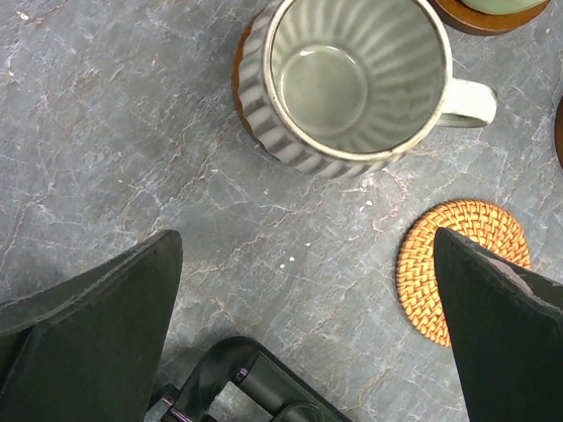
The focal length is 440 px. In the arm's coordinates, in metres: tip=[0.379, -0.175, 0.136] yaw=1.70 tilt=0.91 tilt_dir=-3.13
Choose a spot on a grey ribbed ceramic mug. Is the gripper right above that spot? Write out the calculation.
Grey ribbed ceramic mug: pixel (350, 88)
Going straight down, the gripper lands at: (277, 219)
Error right in the picture ~ 0.044 m
Error up in the picture ~ 0.079 m
Picture right, in the arm's axes = (cos(yaw), sin(yaw)) = (cos(1.70), sin(1.70)) = (-0.129, 0.992)
Picture up, in the arm's axes = (-sin(yaw), cos(yaw)) = (-0.992, -0.129)
Move = error right * picture right + error up * picture up = 0.044 * (-0.129, 0.992) + 0.079 * (-0.992, -0.129) = (-0.084, 0.033) m
Goal = tip + move = (0.379, -0.175) + (-0.084, 0.033) = (0.295, -0.142) m
Length of the move = sqrt((-0.084)**2 + 0.033**2) = 0.090 m
Lined up (within 0.02 m)? 0.090 >= 0.02, so no
